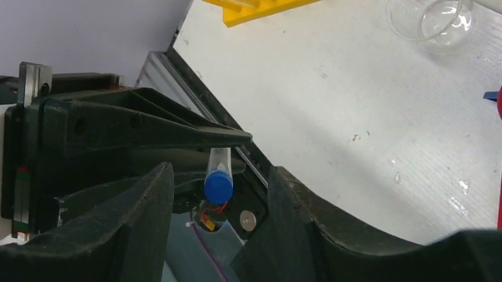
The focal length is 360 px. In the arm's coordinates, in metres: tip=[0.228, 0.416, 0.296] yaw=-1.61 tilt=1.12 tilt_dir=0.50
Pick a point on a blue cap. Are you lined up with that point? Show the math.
Blue cap: at (218, 180)
Where the gripper would land if lowered straight down: (435, 145)
Gap right in the image ≈ -0.009 m
Gap up in the image ≈ -0.006 m
Image right, in the arm's axes = (cos(yaw), sin(yaw)) = (cos(-1.61), sin(-1.61)) = (-0.039, -0.999)
Image up, in the arm's axes = (-sin(yaw), cos(yaw)) = (0.999, -0.039)
Move = gap right × image right + gap up × image up = -0.009 × (-0.039, -0.999) + (-0.006) × (0.999, -0.039) = (-0.006, 0.009) m
Goal = tip + move = (0.228, 0.416) + (-0.006, 0.009) = (0.222, 0.425) m
Distance to move = √((-0.006)² + 0.009²) = 0.011 m
Lined up (within 0.02 m)? 0.011 < 0.02, so yes
